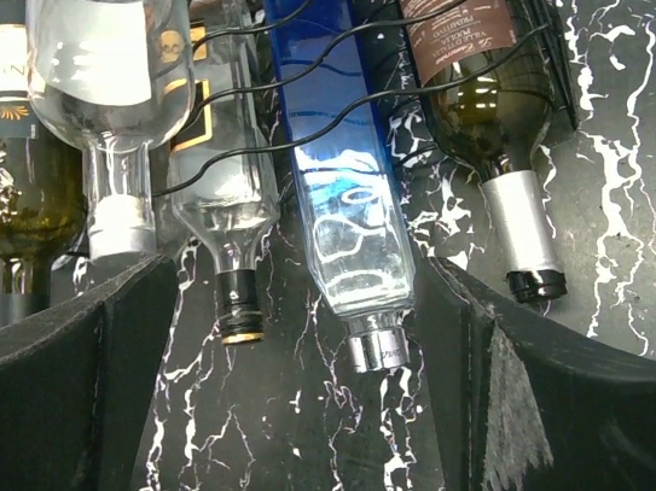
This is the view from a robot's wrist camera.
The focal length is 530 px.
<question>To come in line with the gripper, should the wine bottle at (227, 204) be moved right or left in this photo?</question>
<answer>right</answer>
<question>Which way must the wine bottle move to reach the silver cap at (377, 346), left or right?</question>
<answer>right</answer>
